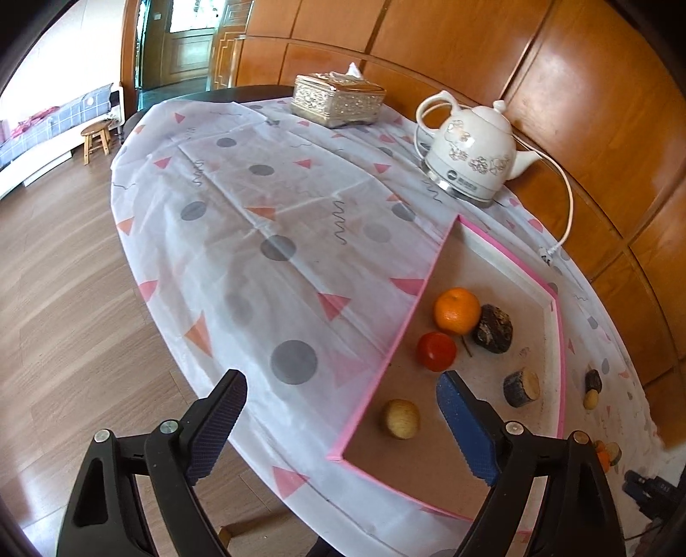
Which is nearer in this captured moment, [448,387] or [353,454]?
[448,387]

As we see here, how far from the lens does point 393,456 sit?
14.5 centimetres

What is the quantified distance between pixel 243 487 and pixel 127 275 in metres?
0.762

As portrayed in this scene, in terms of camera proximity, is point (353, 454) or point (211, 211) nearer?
point (353, 454)

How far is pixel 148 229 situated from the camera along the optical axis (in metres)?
0.206

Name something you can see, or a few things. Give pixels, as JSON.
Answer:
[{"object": "pink-rimmed tray", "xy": [388, 364]}]

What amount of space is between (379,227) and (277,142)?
220 millimetres

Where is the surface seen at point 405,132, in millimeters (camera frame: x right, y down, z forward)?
(147, -378, 499)

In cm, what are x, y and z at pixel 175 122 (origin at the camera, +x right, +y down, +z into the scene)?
(-28.4, -30.3, 30.8)

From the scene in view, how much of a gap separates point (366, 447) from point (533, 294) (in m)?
0.299

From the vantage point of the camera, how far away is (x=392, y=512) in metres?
0.130

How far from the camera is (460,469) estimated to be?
0.484 feet

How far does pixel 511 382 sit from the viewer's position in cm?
18.9

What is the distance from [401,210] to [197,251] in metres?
0.235

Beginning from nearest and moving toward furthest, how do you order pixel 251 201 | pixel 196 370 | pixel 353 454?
pixel 353 454, pixel 196 370, pixel 251 201

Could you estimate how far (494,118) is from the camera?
0.976 feet

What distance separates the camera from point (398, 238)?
277mm

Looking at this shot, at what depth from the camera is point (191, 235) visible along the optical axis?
205mm
